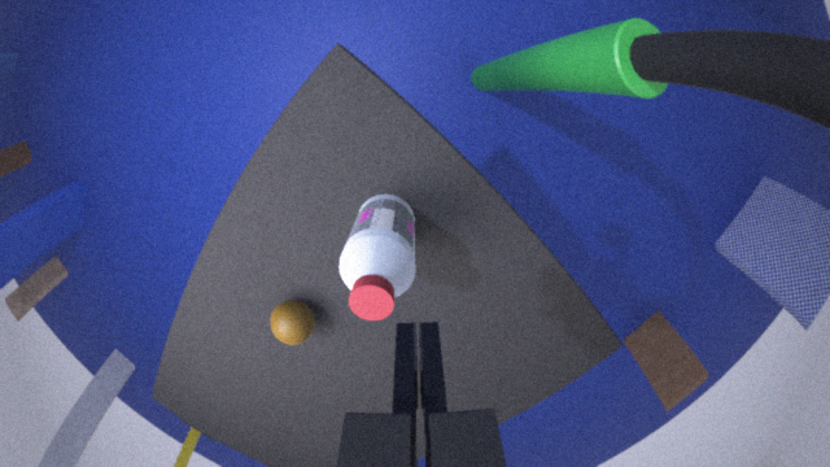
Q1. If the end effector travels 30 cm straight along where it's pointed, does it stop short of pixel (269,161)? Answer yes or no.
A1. No

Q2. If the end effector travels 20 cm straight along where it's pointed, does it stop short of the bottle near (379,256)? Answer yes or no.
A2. No

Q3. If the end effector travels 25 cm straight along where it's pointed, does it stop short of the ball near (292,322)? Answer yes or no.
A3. No

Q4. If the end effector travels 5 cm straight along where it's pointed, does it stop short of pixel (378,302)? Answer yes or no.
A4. Yes

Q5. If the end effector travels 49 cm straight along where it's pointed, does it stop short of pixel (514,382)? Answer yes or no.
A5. No

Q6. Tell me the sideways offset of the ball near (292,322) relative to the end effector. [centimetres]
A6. left by 14.0

